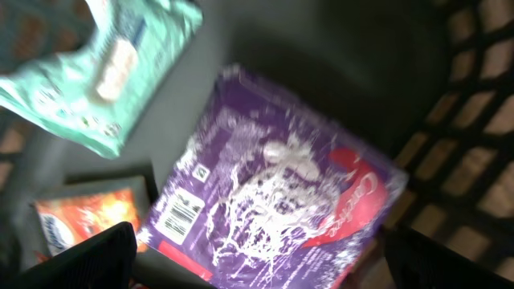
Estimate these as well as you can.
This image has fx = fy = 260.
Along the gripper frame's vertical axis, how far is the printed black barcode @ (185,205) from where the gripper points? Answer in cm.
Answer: down 2.6
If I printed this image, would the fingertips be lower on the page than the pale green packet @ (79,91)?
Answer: yes
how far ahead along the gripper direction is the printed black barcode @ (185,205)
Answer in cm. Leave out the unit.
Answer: 4.9
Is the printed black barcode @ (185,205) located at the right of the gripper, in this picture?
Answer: no
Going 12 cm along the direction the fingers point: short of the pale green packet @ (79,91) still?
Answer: no
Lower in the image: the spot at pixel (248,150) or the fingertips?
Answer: the fingertips
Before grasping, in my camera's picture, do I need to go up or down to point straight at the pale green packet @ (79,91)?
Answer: up
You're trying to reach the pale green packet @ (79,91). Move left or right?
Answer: left
